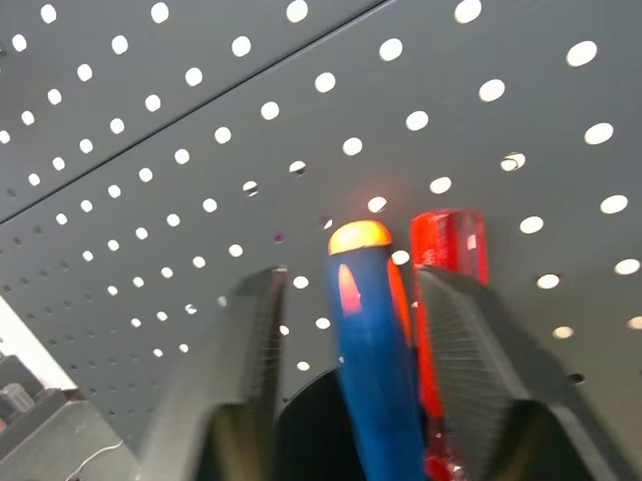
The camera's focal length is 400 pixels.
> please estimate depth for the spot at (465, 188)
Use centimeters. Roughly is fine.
14 cm.
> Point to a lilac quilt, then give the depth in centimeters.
No lilac quilt in this image.
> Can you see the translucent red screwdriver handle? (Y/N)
Y.
